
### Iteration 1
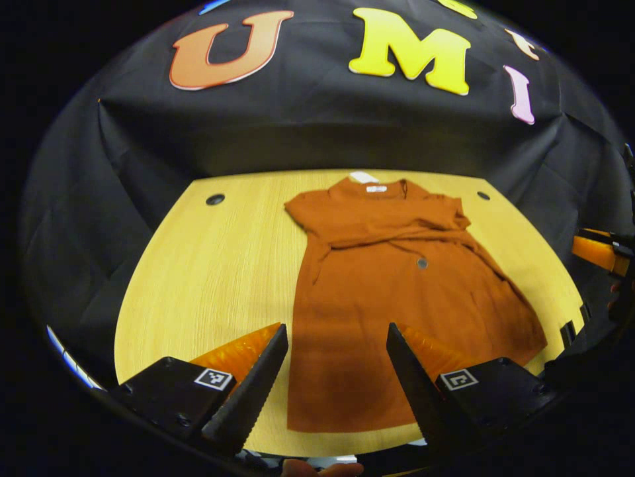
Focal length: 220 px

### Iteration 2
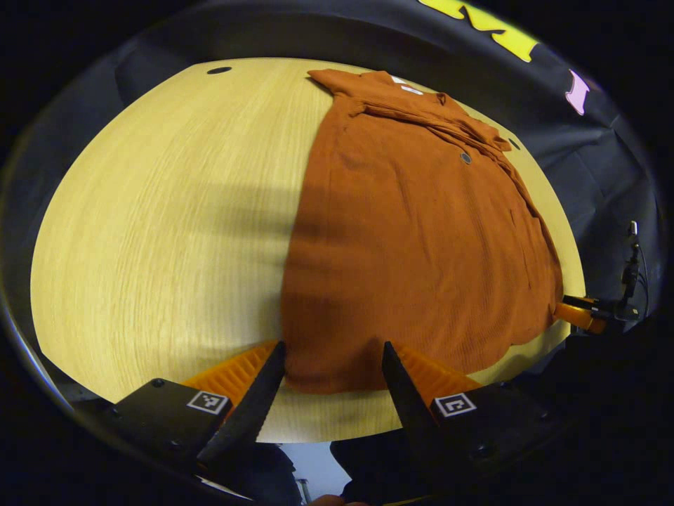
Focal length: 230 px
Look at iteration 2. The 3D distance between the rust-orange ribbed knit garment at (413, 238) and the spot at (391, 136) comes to 15.7 cm.
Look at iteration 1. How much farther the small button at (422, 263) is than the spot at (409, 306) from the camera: 5.9 cm.
